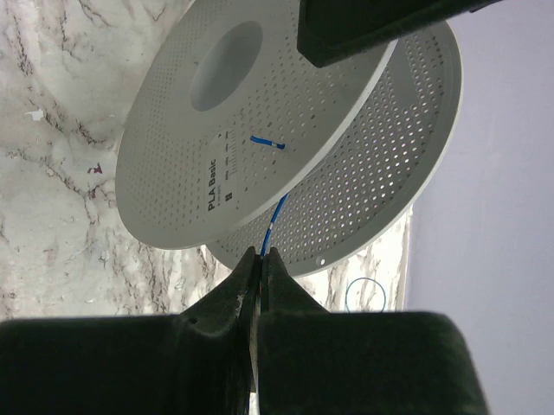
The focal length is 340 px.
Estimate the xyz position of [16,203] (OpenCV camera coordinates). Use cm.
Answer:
(-15.9, -0.4, 20.3)

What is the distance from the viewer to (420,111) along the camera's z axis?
170 millimetres

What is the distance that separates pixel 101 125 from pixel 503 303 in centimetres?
59.2

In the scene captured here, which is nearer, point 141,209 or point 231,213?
point 231,213

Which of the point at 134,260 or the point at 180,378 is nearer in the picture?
the point at 180,378

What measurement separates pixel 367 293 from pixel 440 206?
210 mm

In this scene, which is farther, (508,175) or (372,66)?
(508,175)

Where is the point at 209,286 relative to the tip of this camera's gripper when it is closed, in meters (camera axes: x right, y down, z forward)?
(-0.058, 0.051, 0.164)

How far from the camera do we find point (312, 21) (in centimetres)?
10.1

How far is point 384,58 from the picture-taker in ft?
0.348

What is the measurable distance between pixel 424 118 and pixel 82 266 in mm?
235

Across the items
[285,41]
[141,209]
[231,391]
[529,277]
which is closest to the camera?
[231,391]

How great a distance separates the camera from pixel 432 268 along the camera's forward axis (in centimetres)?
60.6

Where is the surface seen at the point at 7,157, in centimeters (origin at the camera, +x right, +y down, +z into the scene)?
(-16.1, -3.1, 19.8)

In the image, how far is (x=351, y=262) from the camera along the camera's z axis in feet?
1.574

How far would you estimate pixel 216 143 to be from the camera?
0.154 m

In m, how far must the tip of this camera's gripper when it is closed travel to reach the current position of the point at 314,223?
0.045

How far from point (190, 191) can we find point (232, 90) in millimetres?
57

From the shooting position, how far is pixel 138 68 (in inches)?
9.60

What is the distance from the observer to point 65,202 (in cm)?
22.2

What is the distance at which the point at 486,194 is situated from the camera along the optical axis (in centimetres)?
53.6

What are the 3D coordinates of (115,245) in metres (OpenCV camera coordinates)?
(-0.120, 0.026, 0.248)

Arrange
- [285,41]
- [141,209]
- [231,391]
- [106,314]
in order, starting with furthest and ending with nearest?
[106,314], [141,209], [285,41], [231,391]

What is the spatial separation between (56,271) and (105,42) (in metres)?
0.157

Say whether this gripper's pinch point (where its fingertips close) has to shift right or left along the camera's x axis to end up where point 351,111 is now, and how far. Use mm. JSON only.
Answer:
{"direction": "right", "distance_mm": 28}

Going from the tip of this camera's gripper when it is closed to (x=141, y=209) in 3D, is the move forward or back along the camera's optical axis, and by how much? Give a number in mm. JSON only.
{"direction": "forward", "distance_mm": 25}

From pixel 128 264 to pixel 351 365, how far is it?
25.8cm
